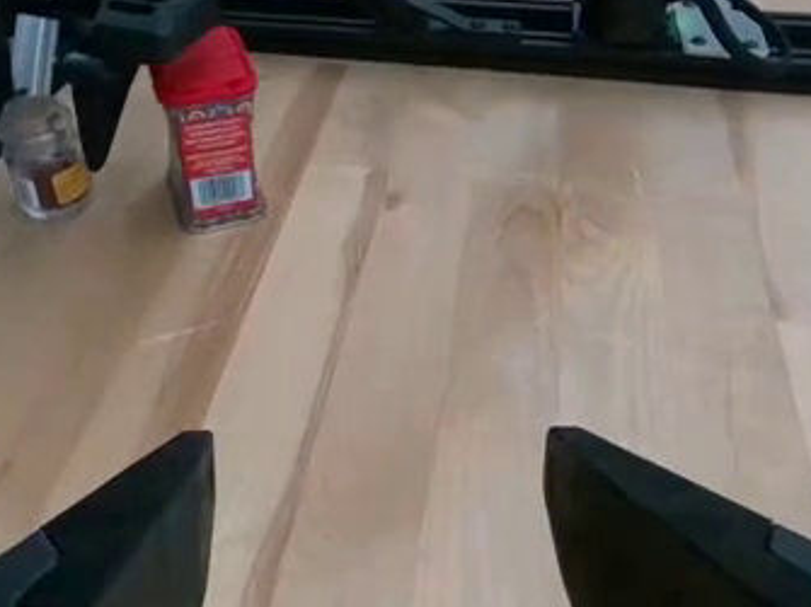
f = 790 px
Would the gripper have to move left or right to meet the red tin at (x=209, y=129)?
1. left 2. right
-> 1. left
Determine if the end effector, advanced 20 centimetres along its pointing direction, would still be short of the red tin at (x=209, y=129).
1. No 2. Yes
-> 2. Yes
